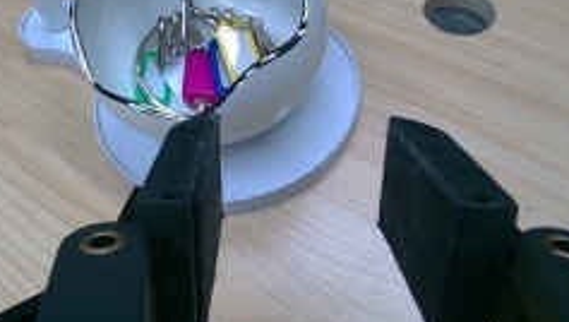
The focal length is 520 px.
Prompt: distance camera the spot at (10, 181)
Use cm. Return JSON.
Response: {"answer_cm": 31.6}

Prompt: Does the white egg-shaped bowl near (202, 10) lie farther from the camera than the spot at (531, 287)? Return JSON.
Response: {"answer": true}

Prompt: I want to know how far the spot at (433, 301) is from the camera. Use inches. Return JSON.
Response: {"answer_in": 3.3}

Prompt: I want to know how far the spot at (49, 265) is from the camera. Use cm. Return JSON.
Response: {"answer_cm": 28.5}

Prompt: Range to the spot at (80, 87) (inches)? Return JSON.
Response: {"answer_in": 14.0}

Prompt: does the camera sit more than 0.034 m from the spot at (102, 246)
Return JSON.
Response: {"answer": true}

